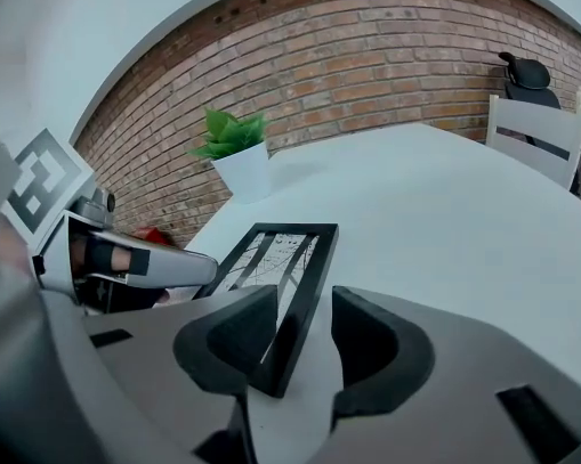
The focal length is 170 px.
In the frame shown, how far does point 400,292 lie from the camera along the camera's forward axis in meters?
0.115

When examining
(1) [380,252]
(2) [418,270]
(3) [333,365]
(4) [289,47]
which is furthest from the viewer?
(4) [289,47]

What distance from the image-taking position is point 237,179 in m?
0.295

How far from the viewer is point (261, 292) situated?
0.092 meters

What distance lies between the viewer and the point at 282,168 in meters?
0.458

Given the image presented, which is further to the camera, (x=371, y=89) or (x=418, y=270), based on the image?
(x=371, y=89)

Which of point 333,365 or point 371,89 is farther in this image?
point 371,89

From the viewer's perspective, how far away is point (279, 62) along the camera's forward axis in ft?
1.542

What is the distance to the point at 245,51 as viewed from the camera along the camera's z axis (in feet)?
1.491

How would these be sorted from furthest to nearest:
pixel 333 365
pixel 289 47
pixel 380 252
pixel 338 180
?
pixel 289 47 → pixel 338 180 → pixel 380 252 → pixel 333 365

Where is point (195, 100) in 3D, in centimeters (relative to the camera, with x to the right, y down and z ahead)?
(-44.7, -57.8, 60.4)

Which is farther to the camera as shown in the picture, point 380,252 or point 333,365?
point 380,252

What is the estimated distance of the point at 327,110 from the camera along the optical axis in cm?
55.9

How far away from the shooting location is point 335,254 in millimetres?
166

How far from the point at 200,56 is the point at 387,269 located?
0.968 metres

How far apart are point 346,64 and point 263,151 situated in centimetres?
54.8

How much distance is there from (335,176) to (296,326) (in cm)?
26.7

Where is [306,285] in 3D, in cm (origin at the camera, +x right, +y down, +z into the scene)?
(1.2, 4.3, 13.8)

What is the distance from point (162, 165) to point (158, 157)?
54 millimetres

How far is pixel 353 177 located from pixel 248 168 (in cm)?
18.6

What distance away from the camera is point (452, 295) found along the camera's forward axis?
3.69 inches

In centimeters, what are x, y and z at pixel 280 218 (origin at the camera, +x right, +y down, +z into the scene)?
(-1.5, -2.0, 25.3)

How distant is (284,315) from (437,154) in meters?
0.381
